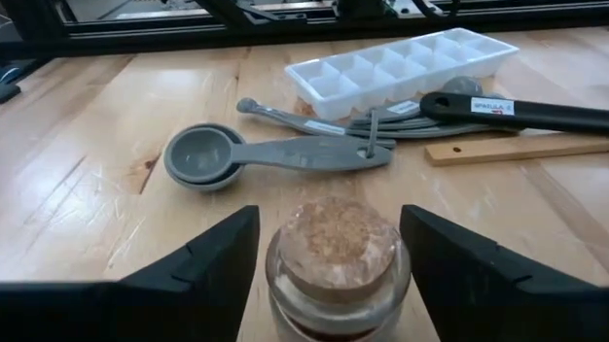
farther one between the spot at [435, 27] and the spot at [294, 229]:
spot at [435, 27]
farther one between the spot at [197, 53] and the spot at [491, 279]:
spot at [197, 53]
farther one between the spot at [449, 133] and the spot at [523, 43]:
spot at [523, 43]
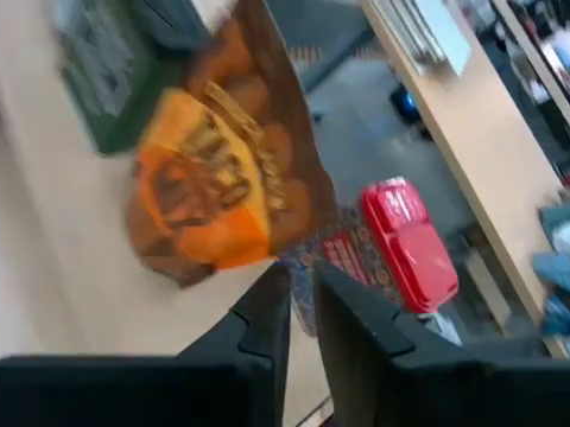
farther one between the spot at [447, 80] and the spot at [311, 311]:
spot at [447, 80]
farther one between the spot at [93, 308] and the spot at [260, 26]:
spot at [93, 308]
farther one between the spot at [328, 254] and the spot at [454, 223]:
spot at [454, 223]
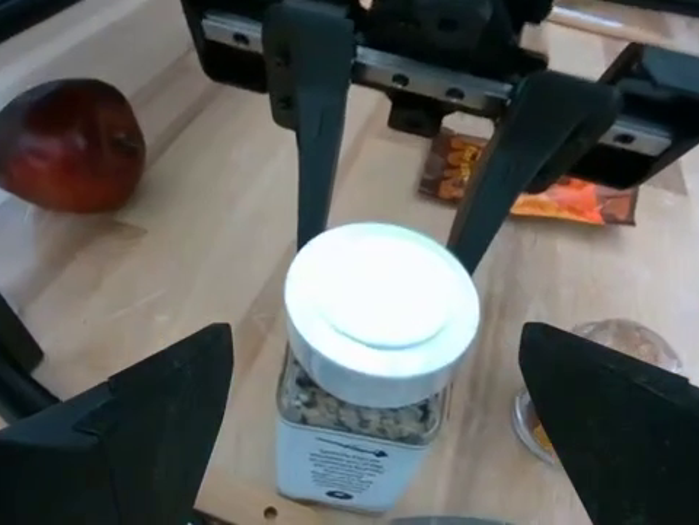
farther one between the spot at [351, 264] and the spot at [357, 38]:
spot at [357, 38]
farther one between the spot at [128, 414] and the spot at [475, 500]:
spot at [475, 500]
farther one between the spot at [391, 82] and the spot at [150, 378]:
spot at [391, 82]
